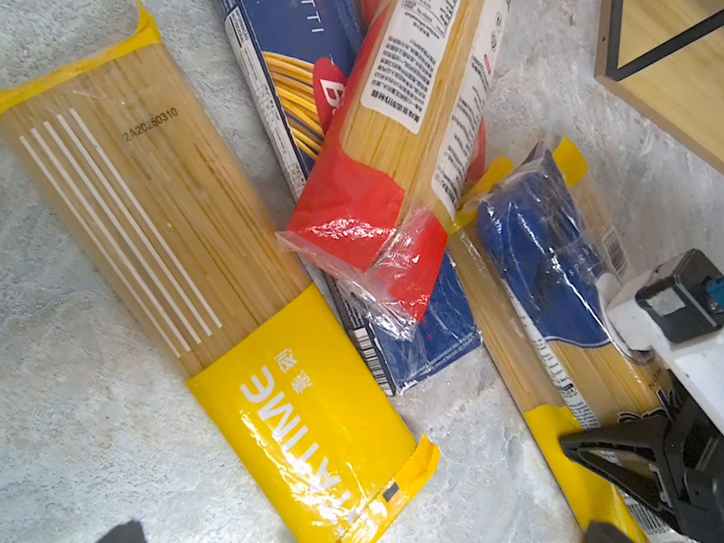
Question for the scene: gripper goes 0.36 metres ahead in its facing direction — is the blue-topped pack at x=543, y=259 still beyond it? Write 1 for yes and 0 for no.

0

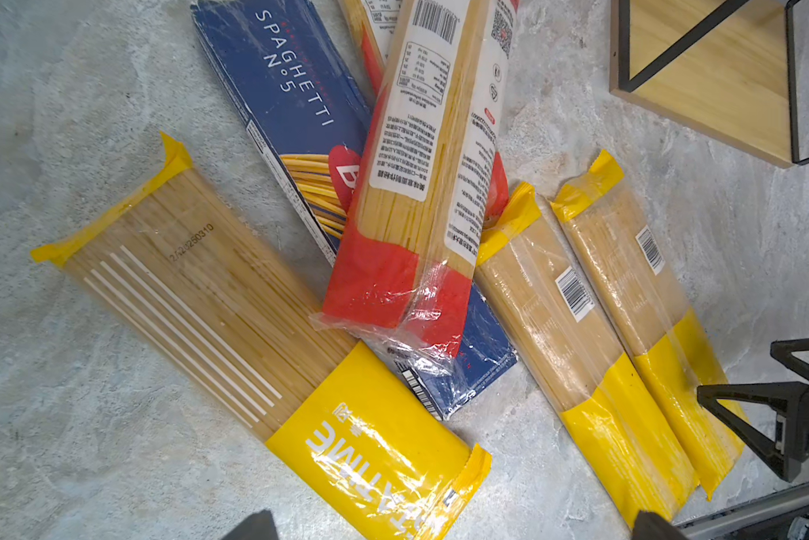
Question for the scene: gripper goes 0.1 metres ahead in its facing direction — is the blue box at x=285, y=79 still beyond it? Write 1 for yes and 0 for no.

1

